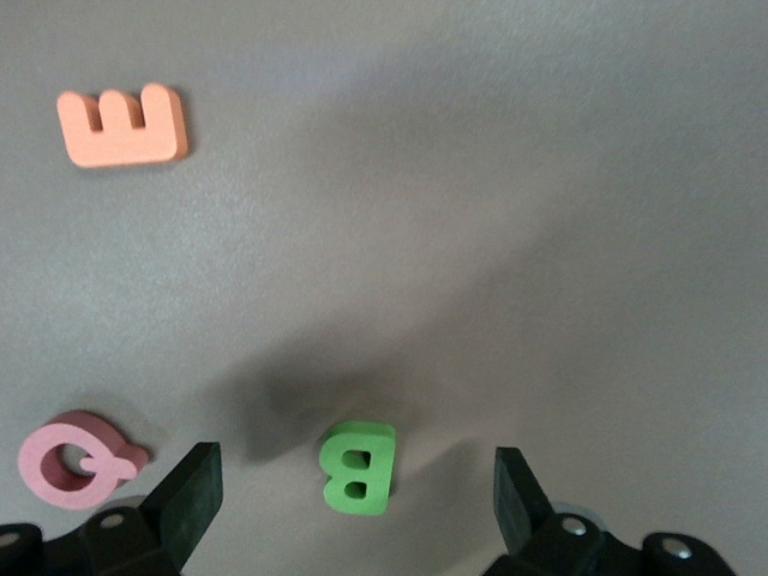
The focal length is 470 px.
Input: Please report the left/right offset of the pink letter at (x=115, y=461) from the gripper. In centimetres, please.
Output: 8.0 left
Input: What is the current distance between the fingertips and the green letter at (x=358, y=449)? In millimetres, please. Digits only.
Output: 15
